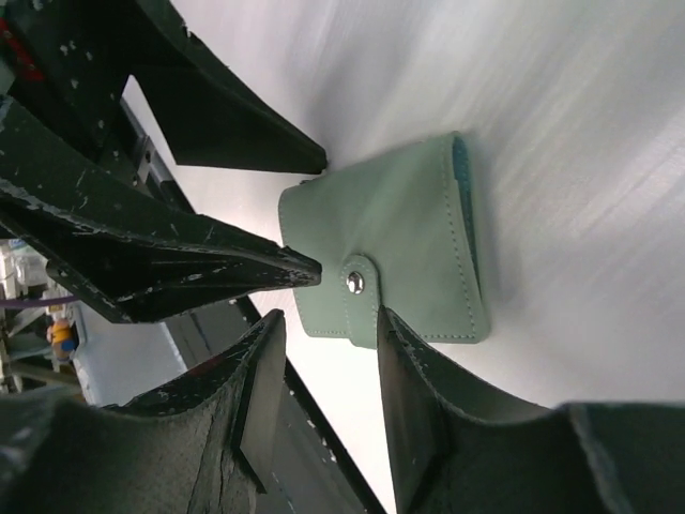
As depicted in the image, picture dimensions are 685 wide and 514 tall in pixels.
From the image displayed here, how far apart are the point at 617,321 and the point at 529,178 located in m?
0.052

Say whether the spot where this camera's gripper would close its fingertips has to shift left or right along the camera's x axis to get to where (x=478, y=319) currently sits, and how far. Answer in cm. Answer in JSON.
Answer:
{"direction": "right", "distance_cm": 5.2}

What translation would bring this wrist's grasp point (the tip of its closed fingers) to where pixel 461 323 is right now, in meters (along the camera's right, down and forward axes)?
(0.047, 0.003, 0.003)

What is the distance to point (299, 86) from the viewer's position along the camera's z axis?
0.220 metres

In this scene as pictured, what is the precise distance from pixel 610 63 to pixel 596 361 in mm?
89

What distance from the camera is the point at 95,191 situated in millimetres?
116

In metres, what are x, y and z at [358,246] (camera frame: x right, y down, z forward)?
(0.007, -0.006, 0.182)

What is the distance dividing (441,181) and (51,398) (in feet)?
0.446

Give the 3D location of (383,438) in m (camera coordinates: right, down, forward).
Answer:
(0.021, 0.089, 0.209)

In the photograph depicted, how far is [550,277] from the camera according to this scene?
0.455ft

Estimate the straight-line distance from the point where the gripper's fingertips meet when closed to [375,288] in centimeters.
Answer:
3.3

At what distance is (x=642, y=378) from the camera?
0.123 m

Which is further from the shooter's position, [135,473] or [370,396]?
[370,396]

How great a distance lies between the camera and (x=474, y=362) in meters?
0.164

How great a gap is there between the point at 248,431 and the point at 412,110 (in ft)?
0.450

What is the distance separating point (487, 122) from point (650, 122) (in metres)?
0.049

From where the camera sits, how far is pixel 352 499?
0.231 m

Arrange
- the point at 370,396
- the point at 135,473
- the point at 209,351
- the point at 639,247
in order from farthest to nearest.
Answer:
the point at 209,351, the point at 370,396, the point at 639,247, the point at 135,473

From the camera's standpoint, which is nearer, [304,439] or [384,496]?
[384,496]

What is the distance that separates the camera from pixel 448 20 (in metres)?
0.153

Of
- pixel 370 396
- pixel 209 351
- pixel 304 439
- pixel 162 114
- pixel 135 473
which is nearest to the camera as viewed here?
pixel 135 473

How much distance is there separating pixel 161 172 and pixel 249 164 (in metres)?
0.206

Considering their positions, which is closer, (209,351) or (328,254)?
(328,254)

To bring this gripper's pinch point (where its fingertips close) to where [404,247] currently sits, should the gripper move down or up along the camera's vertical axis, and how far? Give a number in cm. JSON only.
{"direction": "up", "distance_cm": 2.5}

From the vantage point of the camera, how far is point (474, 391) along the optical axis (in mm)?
79

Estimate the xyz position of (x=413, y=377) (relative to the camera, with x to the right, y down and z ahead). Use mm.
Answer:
(15, 24, 87)

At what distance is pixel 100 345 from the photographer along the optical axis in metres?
0.626
